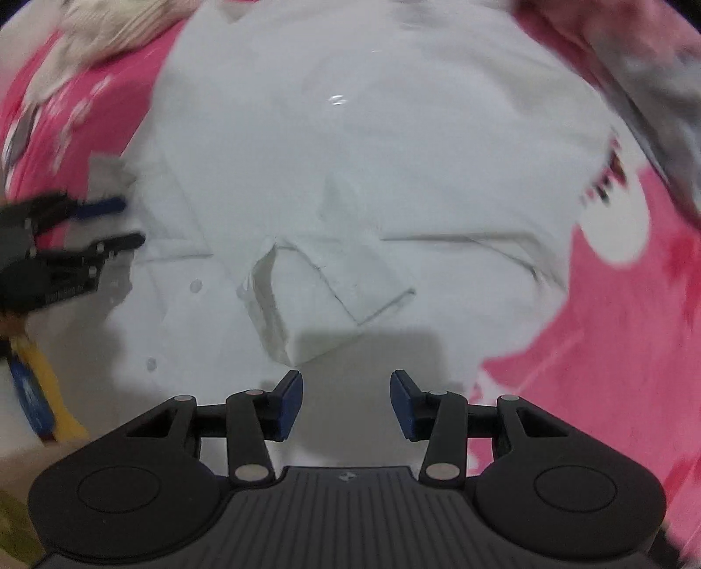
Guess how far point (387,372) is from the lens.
Point (387,372) sits about 22.0 cm away.
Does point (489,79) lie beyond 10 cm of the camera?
yes
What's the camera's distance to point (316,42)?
Around 26.7 cm.
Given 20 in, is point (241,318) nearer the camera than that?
yes
